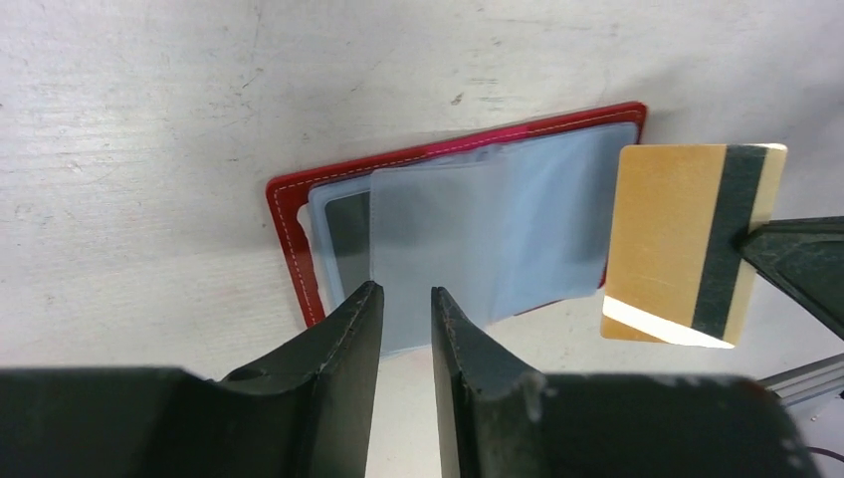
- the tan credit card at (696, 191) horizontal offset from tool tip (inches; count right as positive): 4.3
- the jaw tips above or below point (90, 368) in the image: above
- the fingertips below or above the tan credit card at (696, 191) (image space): below
